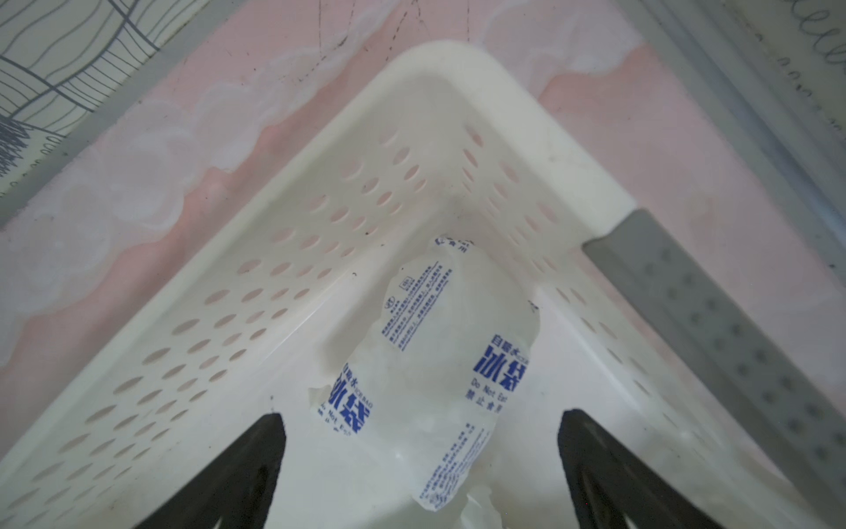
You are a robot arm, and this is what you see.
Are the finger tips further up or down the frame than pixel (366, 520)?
up
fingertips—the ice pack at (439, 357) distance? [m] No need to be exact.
0.03 m
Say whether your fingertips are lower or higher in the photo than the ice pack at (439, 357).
lower
